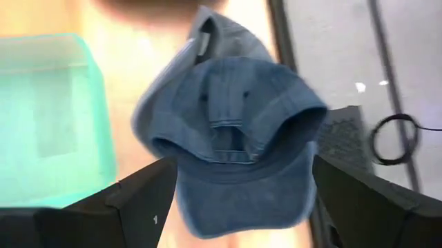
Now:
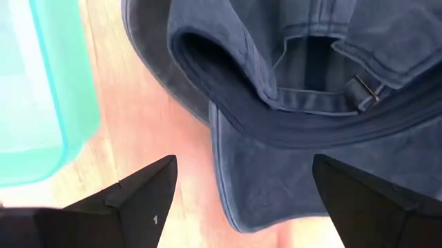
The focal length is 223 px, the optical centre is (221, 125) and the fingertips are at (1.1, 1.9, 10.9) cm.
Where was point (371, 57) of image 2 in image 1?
[252, 134]
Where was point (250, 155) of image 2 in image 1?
[198, 189]
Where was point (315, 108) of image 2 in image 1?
[237, 160]
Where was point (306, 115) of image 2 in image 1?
[232, 166]
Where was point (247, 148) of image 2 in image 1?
[195, 185]
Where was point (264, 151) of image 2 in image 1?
[207, 187]
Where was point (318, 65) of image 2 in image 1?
[239, 136]
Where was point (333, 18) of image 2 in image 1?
[230, 118]
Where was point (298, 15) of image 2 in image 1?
[213, 117]
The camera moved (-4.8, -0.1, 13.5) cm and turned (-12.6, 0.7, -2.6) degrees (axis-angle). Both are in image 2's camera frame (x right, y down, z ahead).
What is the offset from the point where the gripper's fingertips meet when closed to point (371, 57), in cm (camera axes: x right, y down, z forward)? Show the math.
Match in image 1: (252, 134)
Lens distortion: small
With the camera's turn undone = (252, 134) rotated by (12.6, -0.7, 2.6) degrees = (250, 86)
Disparity in x = 250 - 371 = -121 px
Pixels from centre = 250 - 221 = 29 px
Depth = (focal length * move right - pixels from centre * move ahead) / disparity = (223 * (-4.8) - 29 * 13.5) / (-121) = (-1070.4 - 391.5) / (-121) = -1461.9 / (-121) = 12.1 cm
Right of the camera = (x - centre x) * depth / focal length = (371 - 221) * 12.1 / 223 = 8.1 cm
Down from the camera = (y - centre y) * depth / focal length = (57 - 125) * 12.1 / 223 = -3.7 cm
Offset = (right, down, depth) - fingertips = (8.1, -3.7, 12.1) - (1.1, 1.9, 10.9) = (7.0, -5.6, 1.2) cm
Is that point where the fingertips would close? no
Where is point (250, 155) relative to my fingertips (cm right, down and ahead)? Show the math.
Match in image 1: (198, 189)
Lens distortion: small
With the camera's turn undone = (198, 189) rotated by (12.6, -0.7, 2.6) degrees = (194, 137)
Disparity in x = 194 - 250 = -56 px
Pixels from centre = 194 - 221 = -27 px
Depth = (focal length * move right - pixels from centre * move ahead) / disparity = (223 * (-4.8) - (-27) * 13.5) / (-56) = (-1070.4 - (-364.5)) / (-56) = -705.9 / (-56) = 12.6 cm
Right of the camera = (x - centre x) * depth / focal length = (250 - 221) * 12.6 / 223 = 1.6 cm
Down from the camera = (y - centre y) * depth / focal length = (155 - 125) * 12.6 / 223 = 1.7 cm
Offset = (right, down, depth) - fingertips = (1.6, 1.7, 12.6) - (1.1, 1.9, 10.9) = (0.5, -0.2, 1.7) cm
Is that point where the fingertips would close? no
